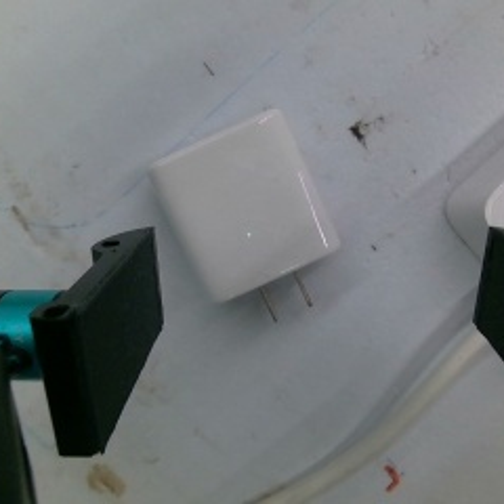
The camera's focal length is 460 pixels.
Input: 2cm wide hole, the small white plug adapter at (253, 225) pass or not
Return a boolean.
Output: false
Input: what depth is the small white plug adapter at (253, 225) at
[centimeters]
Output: 14.9
